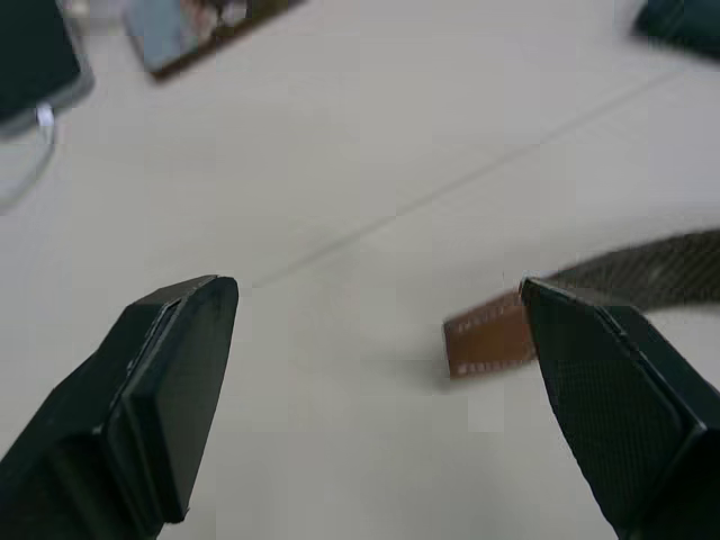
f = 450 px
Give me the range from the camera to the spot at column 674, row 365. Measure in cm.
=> 6.2 cm.
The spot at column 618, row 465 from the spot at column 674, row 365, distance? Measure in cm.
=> 1.8 cm.
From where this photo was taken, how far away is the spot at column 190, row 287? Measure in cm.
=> 8.3 cm.
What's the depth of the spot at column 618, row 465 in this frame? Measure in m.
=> 0.066 m.
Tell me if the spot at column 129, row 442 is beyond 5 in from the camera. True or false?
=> False.
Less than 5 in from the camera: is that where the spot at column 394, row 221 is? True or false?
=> False.
